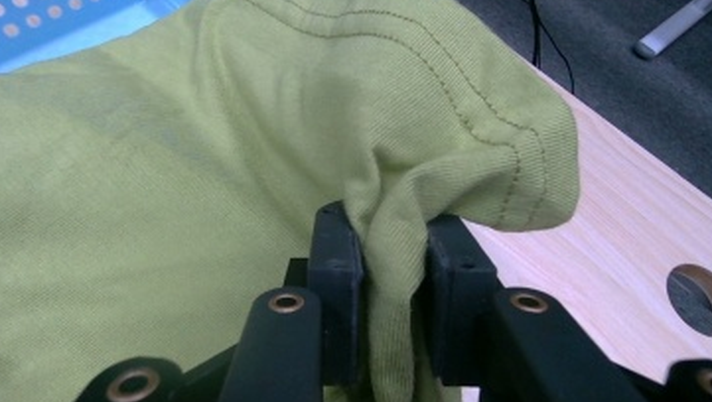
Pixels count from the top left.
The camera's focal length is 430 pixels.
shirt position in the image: (x=125, y=168)
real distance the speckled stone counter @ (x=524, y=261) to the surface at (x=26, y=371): speckled stone counter not found
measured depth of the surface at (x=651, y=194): 32.6 centimetres
